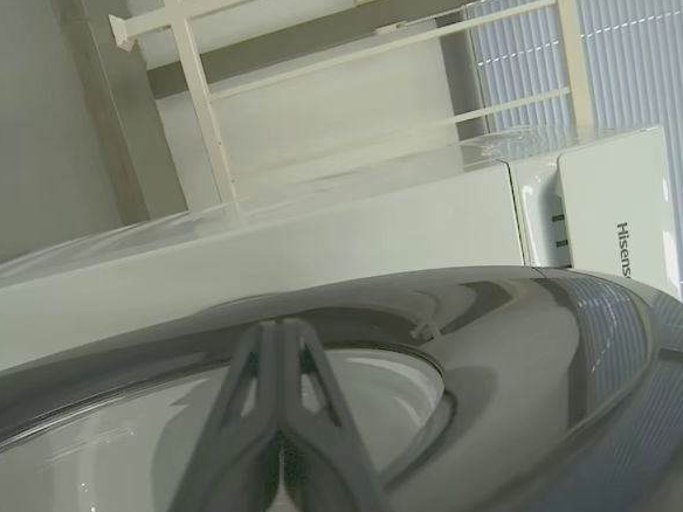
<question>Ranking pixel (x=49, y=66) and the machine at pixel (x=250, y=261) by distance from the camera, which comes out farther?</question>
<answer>pixel (x=49, y=66)</answer>
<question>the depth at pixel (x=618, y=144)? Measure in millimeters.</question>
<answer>428 mm</answer>
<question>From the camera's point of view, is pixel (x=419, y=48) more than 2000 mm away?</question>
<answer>no</answer>
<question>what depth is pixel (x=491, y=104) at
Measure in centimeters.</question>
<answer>113.1 cm</answer>
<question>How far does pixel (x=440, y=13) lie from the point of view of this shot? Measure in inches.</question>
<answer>42.4 in</answer>
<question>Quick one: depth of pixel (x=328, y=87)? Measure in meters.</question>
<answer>1.126 m</answer>
